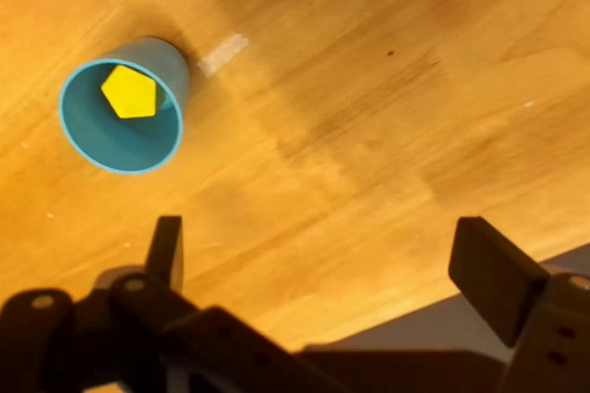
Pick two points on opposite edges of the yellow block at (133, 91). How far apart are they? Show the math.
Real size ~ 3.8 cm
Opposite edges: (102, 91), (156, 91)
Size in pixels = 156 - 102 = 54 px
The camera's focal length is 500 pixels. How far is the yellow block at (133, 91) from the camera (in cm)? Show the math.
Depth = focal length * real size / size in pixels = 500 * 3.8 / 54 = 35.2 cm
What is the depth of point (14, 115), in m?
0.413
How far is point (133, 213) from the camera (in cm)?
45.6
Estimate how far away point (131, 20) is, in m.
0.358
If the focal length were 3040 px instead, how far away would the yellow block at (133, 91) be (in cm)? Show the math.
Depth = focal length * real size / size in pixels = 3040 * 3.8 / 54 = 213.9 cm
